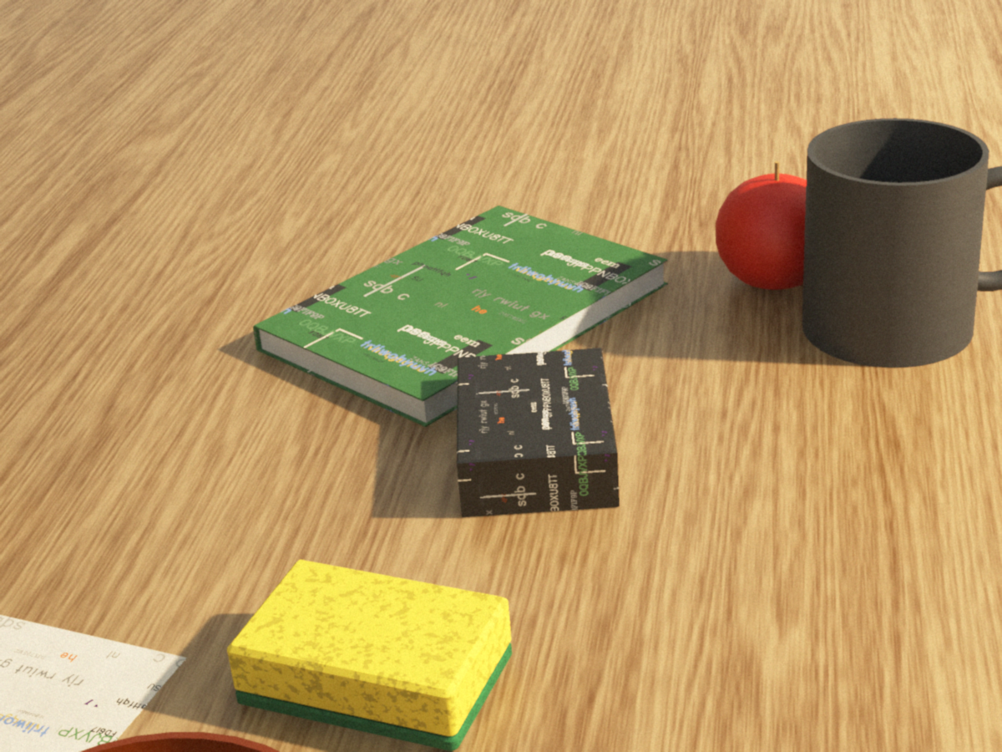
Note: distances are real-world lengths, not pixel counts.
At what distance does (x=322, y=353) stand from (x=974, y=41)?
2.069ft

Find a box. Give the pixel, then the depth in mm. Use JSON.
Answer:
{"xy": [535, 434], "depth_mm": 706}

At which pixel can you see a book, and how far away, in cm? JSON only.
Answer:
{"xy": [457, 308], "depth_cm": 84.5}

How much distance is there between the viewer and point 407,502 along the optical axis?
719mm

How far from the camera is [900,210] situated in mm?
751

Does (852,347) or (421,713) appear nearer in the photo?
(421,713)

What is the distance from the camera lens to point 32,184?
3.534ft

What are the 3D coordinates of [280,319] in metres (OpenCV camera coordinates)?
(-0.115, -0.029, 0.848)

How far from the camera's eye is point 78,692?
62.1 cm

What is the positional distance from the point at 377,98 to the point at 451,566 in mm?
580

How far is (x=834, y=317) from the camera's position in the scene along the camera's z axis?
2.608ft

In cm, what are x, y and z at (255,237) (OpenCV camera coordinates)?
(-14.8, -8.3, 97.8)

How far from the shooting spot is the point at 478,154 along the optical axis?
107.1 cm

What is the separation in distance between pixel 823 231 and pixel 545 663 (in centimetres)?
27.9

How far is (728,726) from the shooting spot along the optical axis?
58.0 cm

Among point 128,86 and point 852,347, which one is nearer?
point 852,347

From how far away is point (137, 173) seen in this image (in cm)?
108.2

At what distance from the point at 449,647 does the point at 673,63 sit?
71.1 centimetres

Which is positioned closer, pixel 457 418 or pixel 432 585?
pixel 432 585
